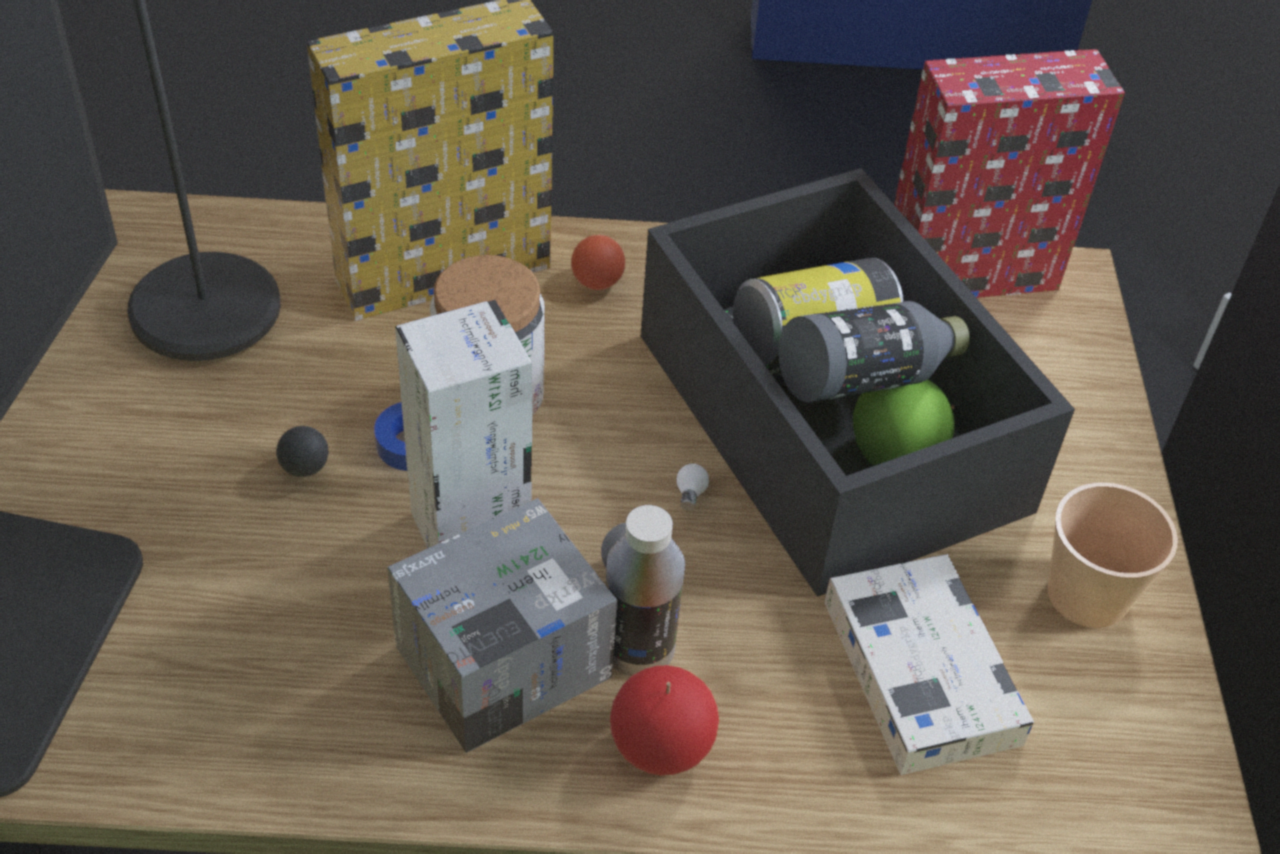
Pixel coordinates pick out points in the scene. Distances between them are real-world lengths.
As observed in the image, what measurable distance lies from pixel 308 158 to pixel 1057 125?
1.71m

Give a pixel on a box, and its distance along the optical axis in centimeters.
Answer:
[1007,163], 130.5 centimeters

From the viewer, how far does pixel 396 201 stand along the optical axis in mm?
1286

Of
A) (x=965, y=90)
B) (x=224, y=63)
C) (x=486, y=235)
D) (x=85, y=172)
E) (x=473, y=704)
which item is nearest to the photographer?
(x=473, y=704)

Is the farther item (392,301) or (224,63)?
(224,63)

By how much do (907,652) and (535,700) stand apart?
0.859 feet

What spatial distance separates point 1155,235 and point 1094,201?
0.12m

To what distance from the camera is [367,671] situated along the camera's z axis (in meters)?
1.12

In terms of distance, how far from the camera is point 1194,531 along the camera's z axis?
1583mm

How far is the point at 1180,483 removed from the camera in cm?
163.0

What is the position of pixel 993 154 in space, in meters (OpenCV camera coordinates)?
(0.286, -0.221, 1.295)

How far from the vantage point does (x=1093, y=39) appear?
10.116ft

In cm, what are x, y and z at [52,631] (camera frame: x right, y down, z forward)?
(-41.2, 14.3, 112.2)

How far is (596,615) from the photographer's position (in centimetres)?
106.0

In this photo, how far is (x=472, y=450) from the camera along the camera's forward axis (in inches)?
43.12

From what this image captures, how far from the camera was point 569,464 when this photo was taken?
1.26 meters

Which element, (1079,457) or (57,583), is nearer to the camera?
(57,583)

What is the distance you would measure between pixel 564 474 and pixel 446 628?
24.6cm
